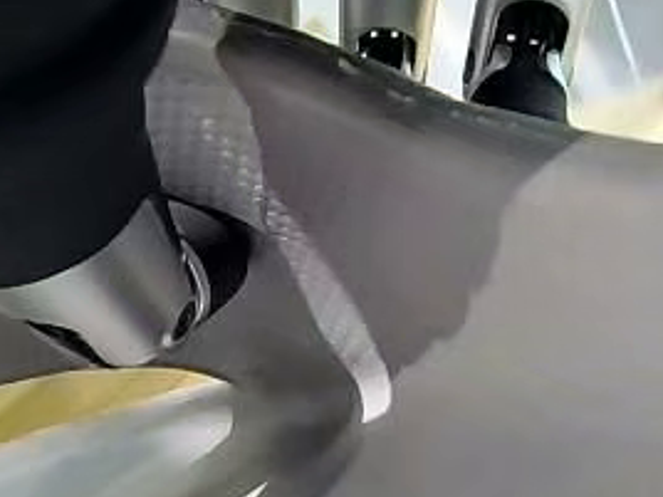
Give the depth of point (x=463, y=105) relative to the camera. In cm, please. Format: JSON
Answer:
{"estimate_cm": 10.9}
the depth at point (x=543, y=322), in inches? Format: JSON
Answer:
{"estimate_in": 4.7}
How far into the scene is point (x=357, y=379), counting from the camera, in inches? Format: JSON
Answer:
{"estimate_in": 5.1}
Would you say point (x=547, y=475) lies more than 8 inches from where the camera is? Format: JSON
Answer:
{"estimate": false}
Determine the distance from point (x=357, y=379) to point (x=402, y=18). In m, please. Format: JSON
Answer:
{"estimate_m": 0.063}
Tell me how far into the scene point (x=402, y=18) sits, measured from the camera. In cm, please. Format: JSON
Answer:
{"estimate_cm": 13.5}
